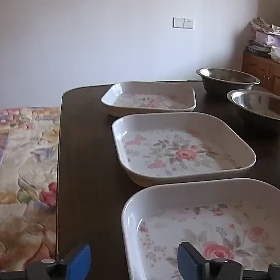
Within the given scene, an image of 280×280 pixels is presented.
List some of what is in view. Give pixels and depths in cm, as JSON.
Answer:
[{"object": "dark table", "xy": [90, 160], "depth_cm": 28.1}]

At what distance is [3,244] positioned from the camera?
1.707 feet

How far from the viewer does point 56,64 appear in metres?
1.799

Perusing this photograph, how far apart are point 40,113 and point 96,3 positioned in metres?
0.958

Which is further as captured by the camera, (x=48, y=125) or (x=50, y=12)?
(x=50, y=12)

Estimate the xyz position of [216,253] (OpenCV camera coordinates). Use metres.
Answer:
(0.055, 0.079, 0.172)

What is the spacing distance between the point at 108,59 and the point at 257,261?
6.108 feet

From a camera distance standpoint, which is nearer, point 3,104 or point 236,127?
point 236,127

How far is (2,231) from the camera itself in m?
0.553

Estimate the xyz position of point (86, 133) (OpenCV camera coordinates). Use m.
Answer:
(-0.068, -0.009, 0.339)

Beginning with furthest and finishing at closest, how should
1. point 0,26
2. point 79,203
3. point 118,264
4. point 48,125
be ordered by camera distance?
point 0,26
point 48,125
point 79,203
point 118,264

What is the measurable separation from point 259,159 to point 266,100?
159 millimetres

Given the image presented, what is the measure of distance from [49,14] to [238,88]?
1.627 metres

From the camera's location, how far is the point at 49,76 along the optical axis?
1.828 m

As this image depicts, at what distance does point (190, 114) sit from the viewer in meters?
0.346

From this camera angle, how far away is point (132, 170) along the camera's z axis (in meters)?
0.239

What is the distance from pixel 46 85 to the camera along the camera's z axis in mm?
1852

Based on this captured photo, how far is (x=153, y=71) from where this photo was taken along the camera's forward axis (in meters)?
1.988
